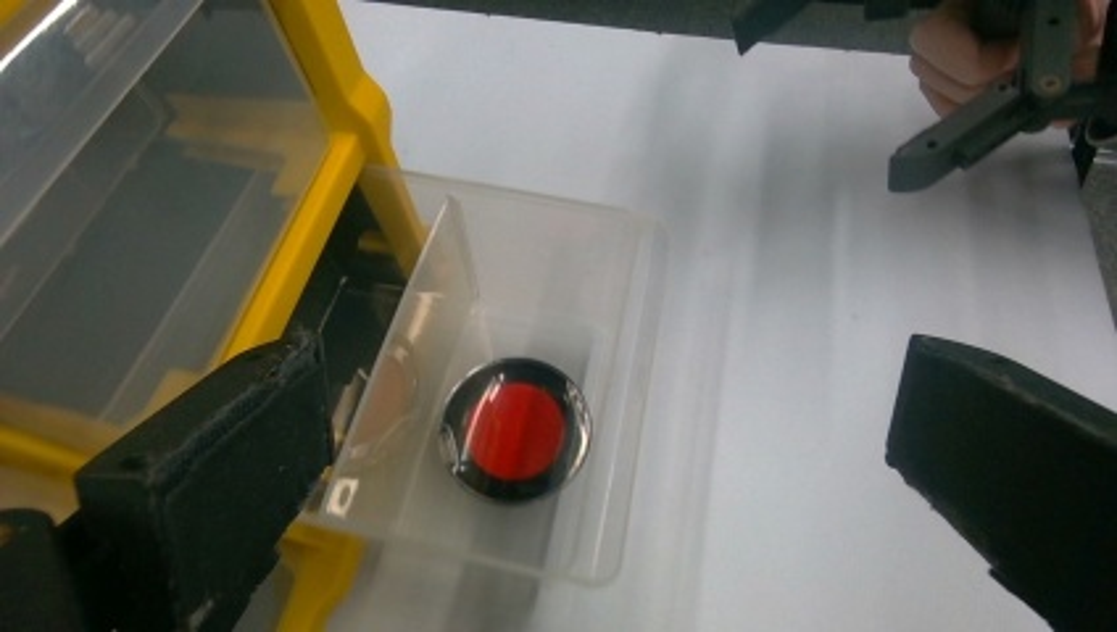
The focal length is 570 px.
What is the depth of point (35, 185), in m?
0.102
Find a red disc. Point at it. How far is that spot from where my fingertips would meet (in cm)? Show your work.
Where the fingertips would meet: pixel (607, 354), depth ≈ 11.4 cm
Red disc: pixel (515, 427), depth ≈ 23.5 cm
Forward = object depth - fingertip depth = 23.5 - 11.4 = 12.1 cm
Right of the fingertips ≈ -2.8 cm
Down from the fingertips ≈ 3.8 cm
Total distance = sqrt(forward^2 + right^2 + down^2) = sqrt(12.1^2 + (-2.8)^2 + 3.8^2) = 13.0 cm
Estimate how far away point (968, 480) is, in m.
0.077
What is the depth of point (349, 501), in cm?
17.2
